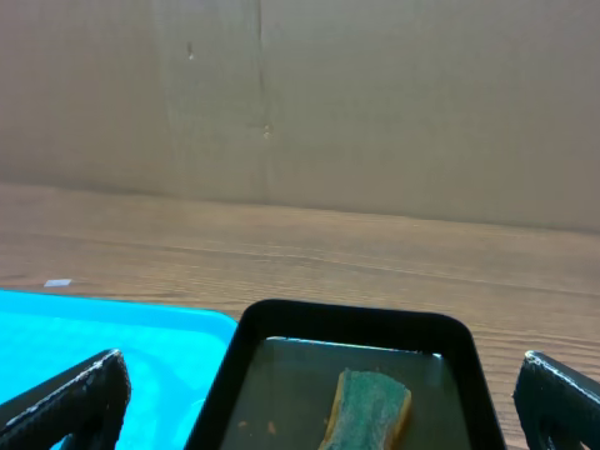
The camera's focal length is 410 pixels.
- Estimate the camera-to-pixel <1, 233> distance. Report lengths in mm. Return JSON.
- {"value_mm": 571}
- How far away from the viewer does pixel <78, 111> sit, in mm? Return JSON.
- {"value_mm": 658}
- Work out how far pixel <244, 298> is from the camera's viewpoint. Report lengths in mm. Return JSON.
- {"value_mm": 434}
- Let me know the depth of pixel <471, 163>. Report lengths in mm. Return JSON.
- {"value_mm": 575}
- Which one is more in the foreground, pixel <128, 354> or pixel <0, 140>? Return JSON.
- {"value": "pixel <128, 354>"}
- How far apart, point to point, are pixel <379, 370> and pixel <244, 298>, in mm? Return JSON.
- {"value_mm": 165}
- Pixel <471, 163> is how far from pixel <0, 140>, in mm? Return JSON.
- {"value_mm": 776}
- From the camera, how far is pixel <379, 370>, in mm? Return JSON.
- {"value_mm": 336}
